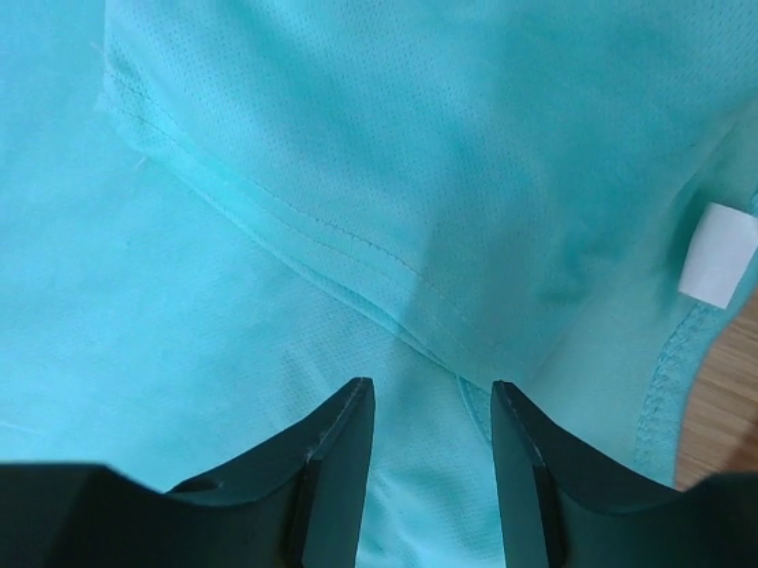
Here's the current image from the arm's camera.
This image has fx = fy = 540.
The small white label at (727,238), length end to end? I'd put the small white label at (727,238) at 1.0 inches.
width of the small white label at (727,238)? Roughly 0.6 inches.
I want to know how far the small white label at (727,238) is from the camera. Roughly 5.6 inches.
